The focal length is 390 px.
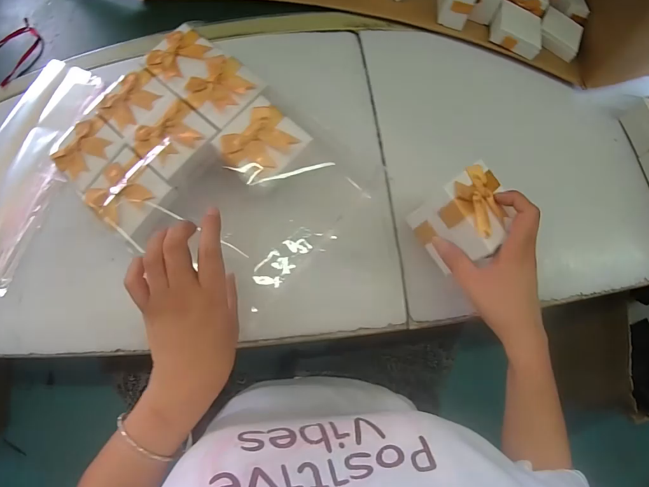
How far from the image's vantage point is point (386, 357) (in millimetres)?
583

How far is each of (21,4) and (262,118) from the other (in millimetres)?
717

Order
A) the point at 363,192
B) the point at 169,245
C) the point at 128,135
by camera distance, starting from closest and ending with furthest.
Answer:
the point at 169,245, the point at 128,135, the point at 363,192

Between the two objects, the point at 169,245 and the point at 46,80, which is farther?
the point at 46,80

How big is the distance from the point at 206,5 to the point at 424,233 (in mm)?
456

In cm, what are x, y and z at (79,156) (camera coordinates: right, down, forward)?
(-25.5, -9.5, 34.3)

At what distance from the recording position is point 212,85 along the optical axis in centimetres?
36.5

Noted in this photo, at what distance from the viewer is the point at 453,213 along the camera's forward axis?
0.325 metres

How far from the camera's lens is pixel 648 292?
69.8 cm

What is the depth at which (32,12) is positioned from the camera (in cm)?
51.1

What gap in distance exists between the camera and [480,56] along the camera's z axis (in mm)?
494

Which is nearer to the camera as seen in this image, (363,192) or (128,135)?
(128,135)

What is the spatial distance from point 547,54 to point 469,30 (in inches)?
5.15

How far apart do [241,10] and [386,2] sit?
0.208 meters

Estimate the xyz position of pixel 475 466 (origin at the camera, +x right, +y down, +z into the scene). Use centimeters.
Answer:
(11.3, 16.4, 24.0)

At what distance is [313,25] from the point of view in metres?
0.482

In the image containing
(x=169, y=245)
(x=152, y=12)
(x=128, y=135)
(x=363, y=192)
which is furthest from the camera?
(x=152, y=12)

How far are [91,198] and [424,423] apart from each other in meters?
0.368

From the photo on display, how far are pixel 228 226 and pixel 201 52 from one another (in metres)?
0.197

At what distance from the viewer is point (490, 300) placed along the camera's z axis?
1.034 feet

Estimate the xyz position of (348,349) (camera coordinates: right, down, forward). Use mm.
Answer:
(38, 167, 602)

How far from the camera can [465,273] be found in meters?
0.334
